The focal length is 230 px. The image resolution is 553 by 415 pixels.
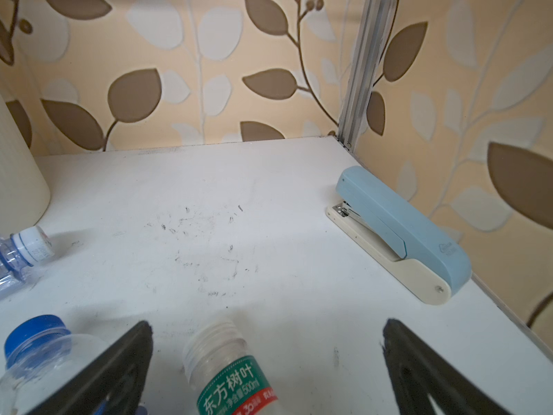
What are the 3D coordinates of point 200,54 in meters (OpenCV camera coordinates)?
(-0.134, -0.250, 0.396)

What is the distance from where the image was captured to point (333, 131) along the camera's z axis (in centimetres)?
54.5

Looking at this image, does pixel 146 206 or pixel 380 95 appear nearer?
pixel 146 206

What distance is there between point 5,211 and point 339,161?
0.457 metres

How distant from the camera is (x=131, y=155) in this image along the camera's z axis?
41.1 centimetres

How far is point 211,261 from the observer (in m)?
0.252

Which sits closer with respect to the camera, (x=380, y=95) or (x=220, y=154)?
(x=220, y=154)

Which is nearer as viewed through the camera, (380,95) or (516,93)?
(516,93)

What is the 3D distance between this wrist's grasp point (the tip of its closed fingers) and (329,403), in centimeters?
11.5

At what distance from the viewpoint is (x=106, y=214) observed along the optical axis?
295 mm

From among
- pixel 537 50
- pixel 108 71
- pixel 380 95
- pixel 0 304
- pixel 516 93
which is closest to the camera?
pixel 0 304

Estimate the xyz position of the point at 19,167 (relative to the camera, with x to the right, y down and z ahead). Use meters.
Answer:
(-0.297, -0.043, 0.251)

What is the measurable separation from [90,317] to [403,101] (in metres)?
0.509

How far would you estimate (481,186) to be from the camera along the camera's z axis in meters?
0.307

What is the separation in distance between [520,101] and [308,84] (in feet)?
1.043

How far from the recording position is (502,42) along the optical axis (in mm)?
268

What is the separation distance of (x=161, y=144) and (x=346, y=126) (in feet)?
1.302

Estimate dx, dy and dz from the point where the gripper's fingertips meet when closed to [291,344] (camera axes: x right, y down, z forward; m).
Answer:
(0.016, 0.057, 0.099)

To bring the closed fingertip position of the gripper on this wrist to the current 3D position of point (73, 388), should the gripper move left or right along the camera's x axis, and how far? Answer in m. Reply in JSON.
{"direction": "left", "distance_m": 0.050}

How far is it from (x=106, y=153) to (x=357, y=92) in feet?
1.654

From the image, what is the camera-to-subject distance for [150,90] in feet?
1.317

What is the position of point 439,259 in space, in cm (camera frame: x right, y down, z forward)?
(14.2, 4.2, 21.1)

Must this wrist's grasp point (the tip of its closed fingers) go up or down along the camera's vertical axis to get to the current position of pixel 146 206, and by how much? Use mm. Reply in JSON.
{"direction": "up", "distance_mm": 50}

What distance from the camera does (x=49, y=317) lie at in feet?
0.510

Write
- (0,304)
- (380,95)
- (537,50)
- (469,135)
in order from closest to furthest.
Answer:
(0,304), (537,50), (469,135), (380,95)

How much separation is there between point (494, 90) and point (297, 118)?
1.022ft

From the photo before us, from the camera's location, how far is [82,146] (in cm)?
41.6
